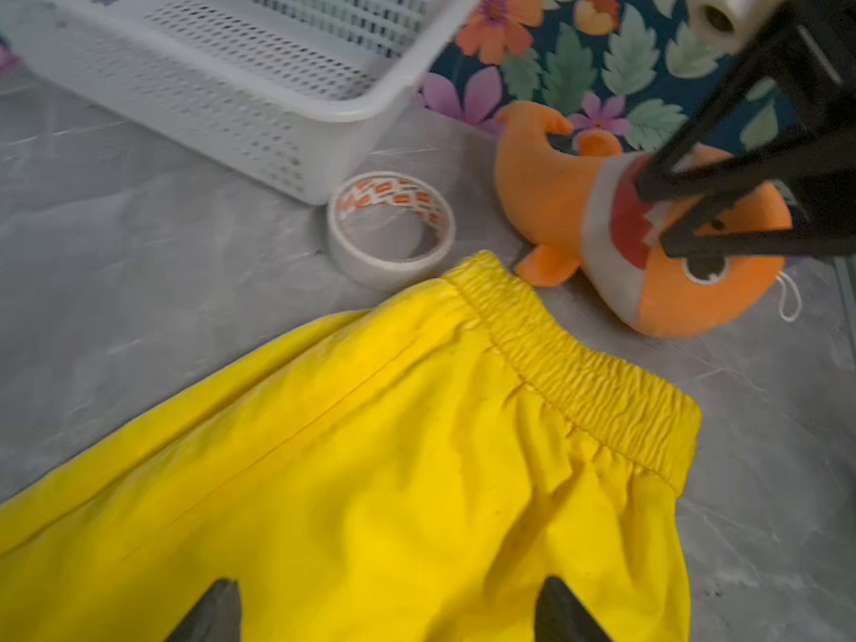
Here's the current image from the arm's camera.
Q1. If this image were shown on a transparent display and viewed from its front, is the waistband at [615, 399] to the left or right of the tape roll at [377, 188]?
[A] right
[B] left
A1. [A] right

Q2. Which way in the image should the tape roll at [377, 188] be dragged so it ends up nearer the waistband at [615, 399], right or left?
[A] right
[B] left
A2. [A] right

